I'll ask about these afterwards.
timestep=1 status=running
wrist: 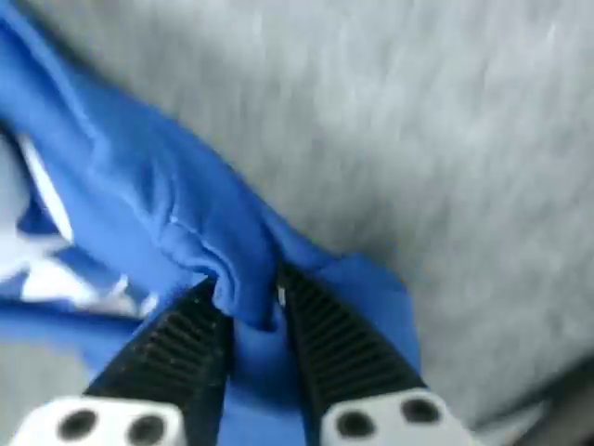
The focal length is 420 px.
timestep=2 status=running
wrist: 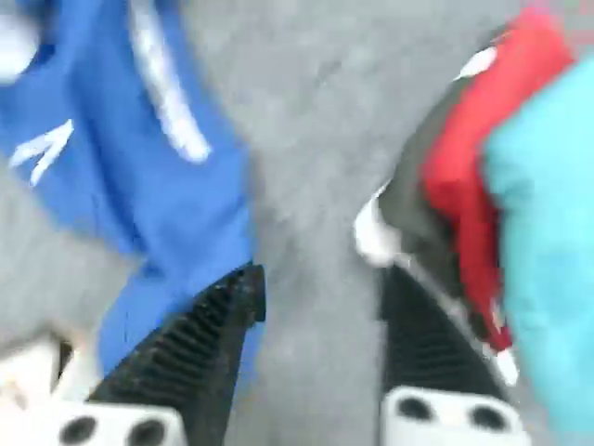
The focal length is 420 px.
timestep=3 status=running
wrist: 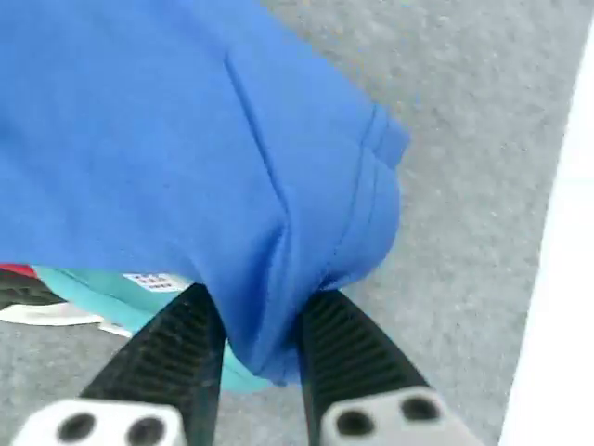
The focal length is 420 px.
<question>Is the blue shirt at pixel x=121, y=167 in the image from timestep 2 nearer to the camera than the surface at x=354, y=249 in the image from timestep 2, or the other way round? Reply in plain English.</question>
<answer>The blue shirt at pixel x=121, y=167 in the image from timestep 2.</answer>
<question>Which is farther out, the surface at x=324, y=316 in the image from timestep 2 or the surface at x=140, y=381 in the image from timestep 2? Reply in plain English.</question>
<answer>The farther one is the surface at x=324, y=316 in the image from timestep 2.</answer>
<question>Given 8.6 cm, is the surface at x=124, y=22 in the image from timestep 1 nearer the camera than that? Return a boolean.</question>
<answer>false</answer>
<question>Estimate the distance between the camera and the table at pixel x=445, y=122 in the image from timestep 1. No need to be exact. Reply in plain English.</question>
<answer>Approximately 12 cm.</answer>
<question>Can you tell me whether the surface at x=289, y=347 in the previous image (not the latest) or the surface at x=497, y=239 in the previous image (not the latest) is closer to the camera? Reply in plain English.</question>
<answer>The nearer one is the surface at x=497, y=239 in the previous image (not the latest).</answer>
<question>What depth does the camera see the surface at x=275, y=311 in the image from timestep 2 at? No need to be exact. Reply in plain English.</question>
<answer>The surface at x=275, y=311 in the image from timestep 2 sits about 27 cm away.</answer>
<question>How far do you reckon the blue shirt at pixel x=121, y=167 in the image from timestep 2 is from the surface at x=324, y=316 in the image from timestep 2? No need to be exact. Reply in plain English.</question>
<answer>Roughly 16 cm in a straight line.</answer>
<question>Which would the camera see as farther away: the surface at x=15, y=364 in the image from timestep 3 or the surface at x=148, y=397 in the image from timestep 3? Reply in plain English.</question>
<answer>The surface at x=15, y=364 in the image from timestep 3 is the farther one.</answer>
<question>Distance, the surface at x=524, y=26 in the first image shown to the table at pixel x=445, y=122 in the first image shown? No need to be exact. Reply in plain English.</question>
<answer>I get 3 cm.</answer>
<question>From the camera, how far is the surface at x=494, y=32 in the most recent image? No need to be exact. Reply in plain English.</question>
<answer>Approximately 34 cm.</answer>
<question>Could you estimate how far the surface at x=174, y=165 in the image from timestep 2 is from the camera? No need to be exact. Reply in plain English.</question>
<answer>Looks like 24 cm.</answer>
